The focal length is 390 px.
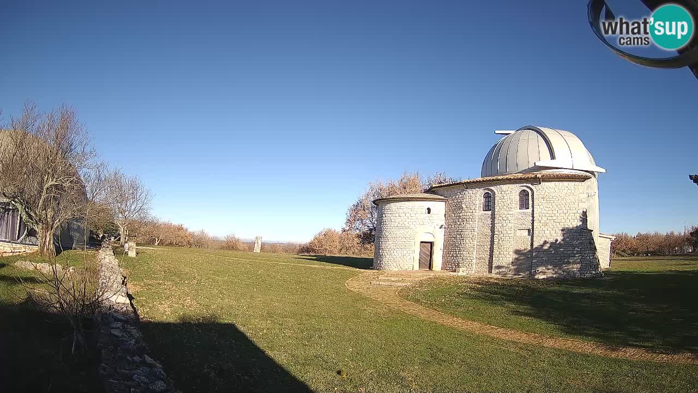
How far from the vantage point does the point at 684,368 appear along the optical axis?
749cm

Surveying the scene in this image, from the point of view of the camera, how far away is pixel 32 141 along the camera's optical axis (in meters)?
16.8

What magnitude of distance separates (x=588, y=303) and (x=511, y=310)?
338 cm

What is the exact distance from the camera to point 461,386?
6324 millimetres

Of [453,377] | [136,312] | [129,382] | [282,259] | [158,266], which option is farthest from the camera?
[282,259]

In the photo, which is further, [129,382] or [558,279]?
[558,279]

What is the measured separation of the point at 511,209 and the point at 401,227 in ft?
22.7

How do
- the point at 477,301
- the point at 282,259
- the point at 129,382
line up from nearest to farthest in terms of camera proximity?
1. the point at 129,382
2. the point at 477,301
3. the point at 282,259

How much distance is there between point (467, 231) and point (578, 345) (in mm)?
16207

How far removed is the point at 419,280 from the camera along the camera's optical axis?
67.7 feet

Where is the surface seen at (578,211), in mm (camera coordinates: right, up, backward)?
(12950, -845, -22125)

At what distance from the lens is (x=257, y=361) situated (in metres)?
6.91

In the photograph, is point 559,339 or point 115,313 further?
point 559,339

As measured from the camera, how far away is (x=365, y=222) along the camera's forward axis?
47.2 m

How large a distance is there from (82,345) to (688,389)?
9842 millimetres

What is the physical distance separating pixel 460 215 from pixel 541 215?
4815mm

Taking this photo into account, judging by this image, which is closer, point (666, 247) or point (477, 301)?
point (477, 301)

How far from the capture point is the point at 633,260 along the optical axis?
44844 mm

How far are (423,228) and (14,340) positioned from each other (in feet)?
73.9

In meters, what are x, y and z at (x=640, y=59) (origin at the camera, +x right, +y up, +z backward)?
(1.18, 0.55, -1.59)

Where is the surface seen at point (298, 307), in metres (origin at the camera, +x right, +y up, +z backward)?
(-1.59, -3.43, -12.21)

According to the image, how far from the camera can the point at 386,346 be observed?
27.7 feet

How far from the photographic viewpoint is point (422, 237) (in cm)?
2616
